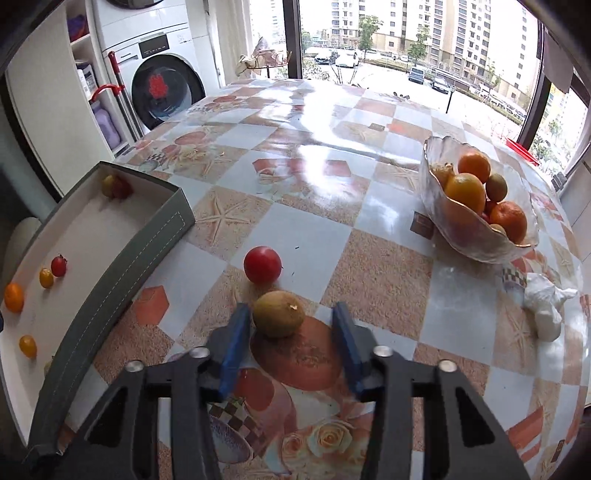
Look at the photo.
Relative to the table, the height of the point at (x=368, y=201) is 0.000 metres.
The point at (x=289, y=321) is 0.018 metres above the table.
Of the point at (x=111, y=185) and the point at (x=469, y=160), the point at (x=111, y=185) is lower.
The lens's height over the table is 0.126 metres.
